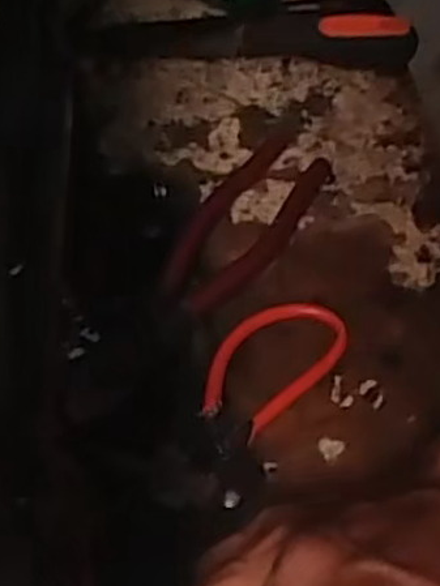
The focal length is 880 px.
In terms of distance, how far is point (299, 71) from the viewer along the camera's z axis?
550 millimetres

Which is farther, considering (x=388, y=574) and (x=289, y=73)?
(x=289, y=73)

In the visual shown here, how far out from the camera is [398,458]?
0.410 metres

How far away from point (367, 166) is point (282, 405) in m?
0.161

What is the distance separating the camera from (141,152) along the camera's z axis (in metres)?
0.511

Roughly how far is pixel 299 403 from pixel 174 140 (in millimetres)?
181

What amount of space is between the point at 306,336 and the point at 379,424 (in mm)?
57

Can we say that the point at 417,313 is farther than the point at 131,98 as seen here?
No

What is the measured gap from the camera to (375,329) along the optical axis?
1.485 feet

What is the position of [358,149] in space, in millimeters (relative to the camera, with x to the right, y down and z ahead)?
(81, -85, 517)

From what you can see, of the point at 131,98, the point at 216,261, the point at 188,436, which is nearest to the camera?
the point at 188,436

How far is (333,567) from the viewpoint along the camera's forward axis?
31.6 cm

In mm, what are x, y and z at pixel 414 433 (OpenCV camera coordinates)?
(91, 66, 417)

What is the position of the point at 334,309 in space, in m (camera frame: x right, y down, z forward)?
(0.060, 0.009, 0.461)

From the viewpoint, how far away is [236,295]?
0.459m

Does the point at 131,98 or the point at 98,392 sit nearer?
the point at 98,392

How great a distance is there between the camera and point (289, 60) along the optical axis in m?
0.550

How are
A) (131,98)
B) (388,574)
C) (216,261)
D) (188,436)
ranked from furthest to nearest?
(131,98) → (216,261) → (188,436) → (388,574)

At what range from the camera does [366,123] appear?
0.527 metres

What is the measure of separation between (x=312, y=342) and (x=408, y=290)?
0.061 metres

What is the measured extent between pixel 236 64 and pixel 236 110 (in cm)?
3.8

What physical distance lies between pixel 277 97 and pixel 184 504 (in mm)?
261

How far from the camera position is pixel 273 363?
439 mm
